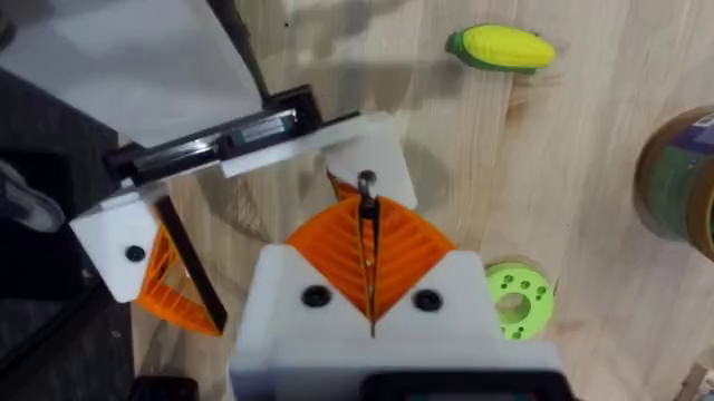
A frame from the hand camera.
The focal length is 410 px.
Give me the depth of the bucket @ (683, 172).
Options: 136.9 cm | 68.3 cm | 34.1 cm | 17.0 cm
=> 34.1 cm
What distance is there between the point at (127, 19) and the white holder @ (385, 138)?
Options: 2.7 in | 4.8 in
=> 4.8 in
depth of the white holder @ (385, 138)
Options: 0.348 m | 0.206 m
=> 0.206 m
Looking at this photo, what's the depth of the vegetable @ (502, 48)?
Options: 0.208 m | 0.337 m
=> 0.337 m
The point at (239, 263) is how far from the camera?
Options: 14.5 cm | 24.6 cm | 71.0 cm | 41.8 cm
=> 41.8 cm
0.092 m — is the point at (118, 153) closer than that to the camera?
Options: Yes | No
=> No
